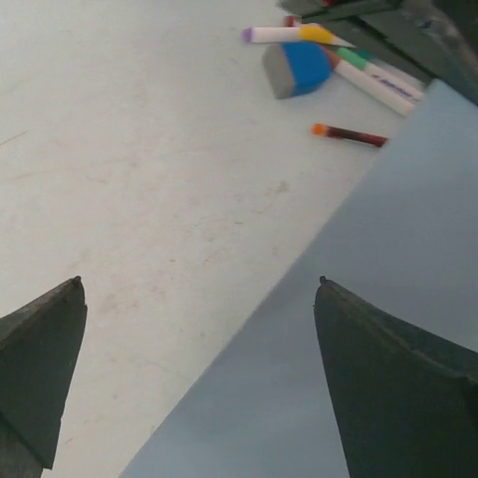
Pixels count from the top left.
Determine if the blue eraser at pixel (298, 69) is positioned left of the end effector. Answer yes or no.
no

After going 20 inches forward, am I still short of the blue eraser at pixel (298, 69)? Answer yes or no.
no

